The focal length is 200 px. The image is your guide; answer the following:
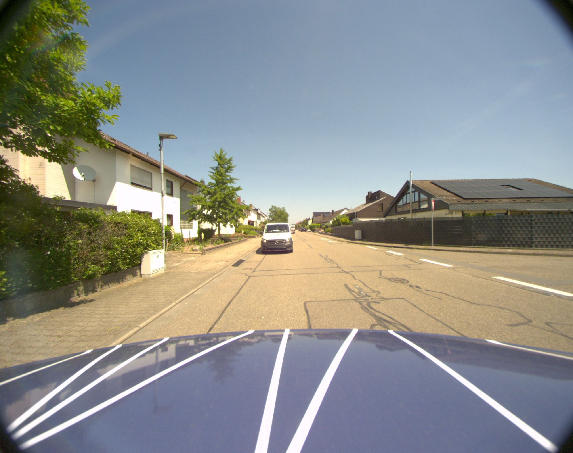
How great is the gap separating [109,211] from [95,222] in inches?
292

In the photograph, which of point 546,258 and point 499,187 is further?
point 499,187

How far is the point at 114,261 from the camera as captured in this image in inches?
201

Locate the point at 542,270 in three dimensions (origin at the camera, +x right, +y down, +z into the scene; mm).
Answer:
(8455, 1393, 6668)

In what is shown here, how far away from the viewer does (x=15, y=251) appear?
334 centimetres

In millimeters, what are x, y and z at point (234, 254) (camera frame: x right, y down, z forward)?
(-3287, 1592, 12489)

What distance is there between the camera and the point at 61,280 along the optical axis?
3.89 m

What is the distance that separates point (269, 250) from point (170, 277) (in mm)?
5369

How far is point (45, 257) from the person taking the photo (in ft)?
12.2

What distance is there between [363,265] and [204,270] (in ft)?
20.8

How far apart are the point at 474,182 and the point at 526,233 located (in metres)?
14.6

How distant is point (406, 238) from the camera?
1480 cm

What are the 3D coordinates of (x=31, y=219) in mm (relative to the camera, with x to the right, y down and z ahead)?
(-5054, -181, 3969)

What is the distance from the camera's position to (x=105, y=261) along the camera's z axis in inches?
196

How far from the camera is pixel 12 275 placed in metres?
3.30

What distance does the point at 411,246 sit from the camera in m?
14.4

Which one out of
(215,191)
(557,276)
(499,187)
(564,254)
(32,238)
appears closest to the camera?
(32,238)

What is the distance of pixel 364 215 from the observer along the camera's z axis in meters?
35.7

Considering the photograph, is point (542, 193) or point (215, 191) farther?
point (542, 193)

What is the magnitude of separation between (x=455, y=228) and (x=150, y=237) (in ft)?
53.1

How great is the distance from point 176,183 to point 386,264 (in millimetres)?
17139

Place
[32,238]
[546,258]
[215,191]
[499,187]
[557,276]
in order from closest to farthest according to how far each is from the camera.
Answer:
[32,238] < [557,276] < [546,258] < [215,191] < [499,187]

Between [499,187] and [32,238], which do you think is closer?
[32,238]
